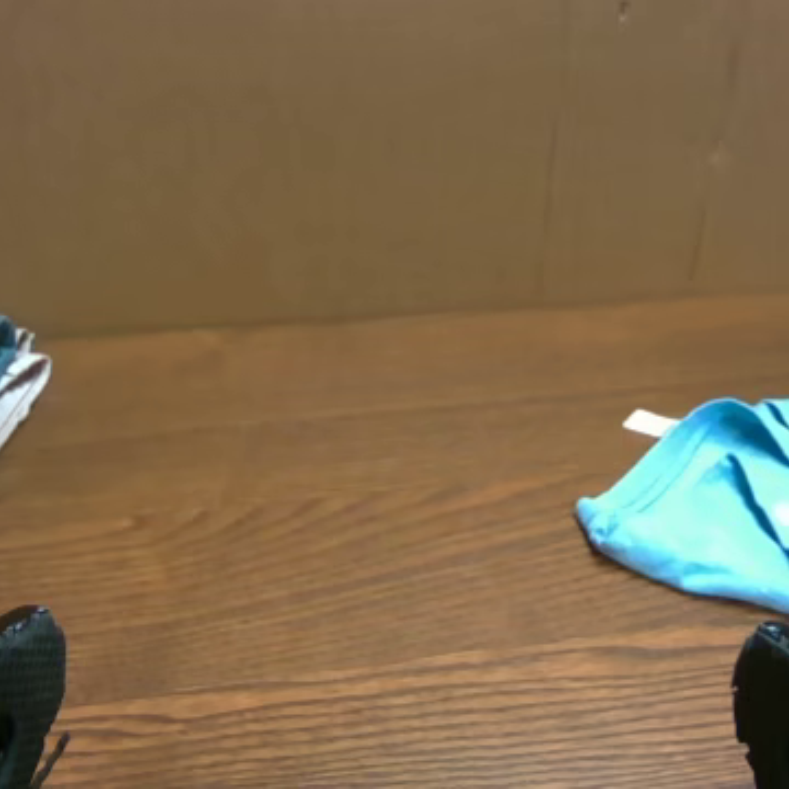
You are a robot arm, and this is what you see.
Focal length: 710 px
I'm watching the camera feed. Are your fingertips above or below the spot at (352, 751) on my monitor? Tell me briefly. In the photo, the fingertips are above the spot at (352, 751).
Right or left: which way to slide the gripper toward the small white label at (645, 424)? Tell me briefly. Easy: right.
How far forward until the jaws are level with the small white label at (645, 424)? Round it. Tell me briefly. 34 centimetres from the fingertips.
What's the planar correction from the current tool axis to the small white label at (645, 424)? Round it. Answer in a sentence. It's 16 centimetres right and 15 centimetres down.
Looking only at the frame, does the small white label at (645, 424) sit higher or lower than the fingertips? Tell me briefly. In the frame, the small white label at (645, 424) appears higher than the fingertips.
